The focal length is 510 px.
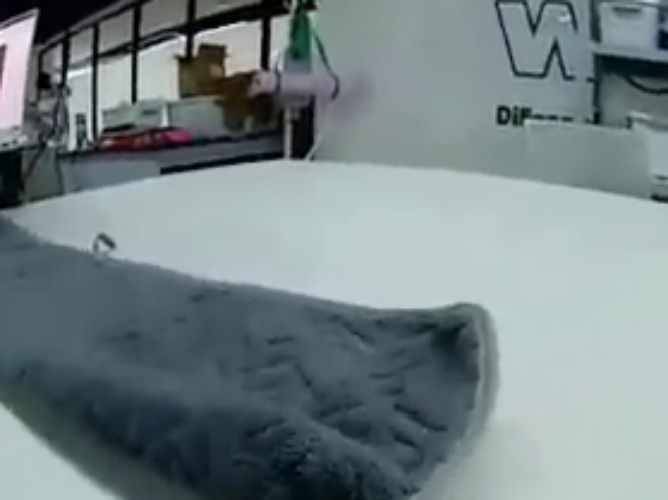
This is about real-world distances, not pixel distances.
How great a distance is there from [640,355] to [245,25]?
4.522m

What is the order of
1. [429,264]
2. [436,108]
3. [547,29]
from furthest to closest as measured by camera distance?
[436,108], [547,29], [429,264]

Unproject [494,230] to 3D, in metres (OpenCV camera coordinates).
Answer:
(0.185, -0.024, 0.566)

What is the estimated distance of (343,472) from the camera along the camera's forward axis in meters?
0.126

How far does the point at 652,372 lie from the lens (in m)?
0.234

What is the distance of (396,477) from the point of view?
126mm

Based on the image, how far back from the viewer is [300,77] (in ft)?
8.511

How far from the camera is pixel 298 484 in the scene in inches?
5.08

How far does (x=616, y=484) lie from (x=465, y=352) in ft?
0.268

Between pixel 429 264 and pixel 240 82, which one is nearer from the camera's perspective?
pixel 429 264

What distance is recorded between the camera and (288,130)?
9.439ft

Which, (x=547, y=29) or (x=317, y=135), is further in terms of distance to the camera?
(x=317, y=135)

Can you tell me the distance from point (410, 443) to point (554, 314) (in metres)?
0.215

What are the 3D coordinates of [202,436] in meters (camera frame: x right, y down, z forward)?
(-0.045, 0.060, 0.155)

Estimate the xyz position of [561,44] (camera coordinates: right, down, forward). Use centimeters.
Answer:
(117.5, -114.1, 235.0)

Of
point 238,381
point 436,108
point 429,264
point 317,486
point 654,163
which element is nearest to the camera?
point 317,486

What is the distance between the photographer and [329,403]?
0.589ft

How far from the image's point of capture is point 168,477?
16.2 cm

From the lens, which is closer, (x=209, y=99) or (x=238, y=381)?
(x=238, y=381)

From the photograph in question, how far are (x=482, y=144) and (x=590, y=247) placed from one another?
2.370 metres

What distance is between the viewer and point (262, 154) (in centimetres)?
299.9

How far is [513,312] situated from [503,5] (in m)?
2.697

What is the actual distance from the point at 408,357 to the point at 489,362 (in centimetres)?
4.2
